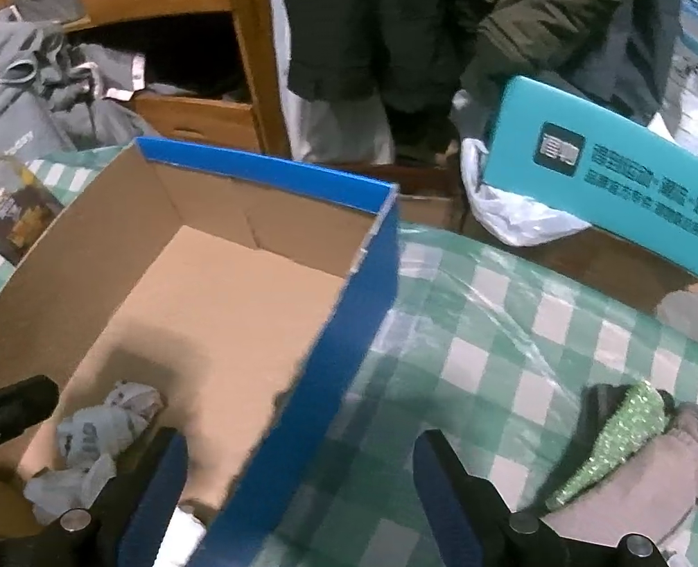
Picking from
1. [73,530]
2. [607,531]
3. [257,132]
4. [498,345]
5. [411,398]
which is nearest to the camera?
[73,530]

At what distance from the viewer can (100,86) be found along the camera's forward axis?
2.669 feet

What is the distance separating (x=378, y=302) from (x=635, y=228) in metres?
0.37

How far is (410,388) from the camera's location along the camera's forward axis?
288mm

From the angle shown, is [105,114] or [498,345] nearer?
[498,345]

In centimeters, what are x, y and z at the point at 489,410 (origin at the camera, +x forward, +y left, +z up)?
(28.5, -10.2, -8.8)

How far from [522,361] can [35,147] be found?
0.70m

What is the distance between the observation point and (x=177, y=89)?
914 millimetres

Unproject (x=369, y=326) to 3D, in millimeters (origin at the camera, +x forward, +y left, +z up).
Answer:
(279, -14, -28)

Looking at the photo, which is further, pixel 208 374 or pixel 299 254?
pixel 299 254

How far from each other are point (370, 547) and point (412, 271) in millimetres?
207

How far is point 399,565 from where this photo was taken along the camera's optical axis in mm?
226

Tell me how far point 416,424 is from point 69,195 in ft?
1.53

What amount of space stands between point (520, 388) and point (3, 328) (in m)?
0.39

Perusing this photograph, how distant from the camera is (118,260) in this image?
33.1 centimetres

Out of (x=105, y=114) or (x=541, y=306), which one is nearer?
(x=541, y=306)

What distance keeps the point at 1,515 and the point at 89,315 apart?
0.604 feet

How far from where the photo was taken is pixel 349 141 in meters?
0.78

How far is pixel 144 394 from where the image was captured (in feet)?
0.90

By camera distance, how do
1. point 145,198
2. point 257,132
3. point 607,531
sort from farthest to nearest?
point 257,132 > point 145,198 > point 607,531

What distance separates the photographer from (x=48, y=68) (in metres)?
0.66

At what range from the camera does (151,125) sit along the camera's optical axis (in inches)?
35.17

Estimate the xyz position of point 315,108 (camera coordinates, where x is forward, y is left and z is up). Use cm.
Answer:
(69.3, 5.2, 30.3)
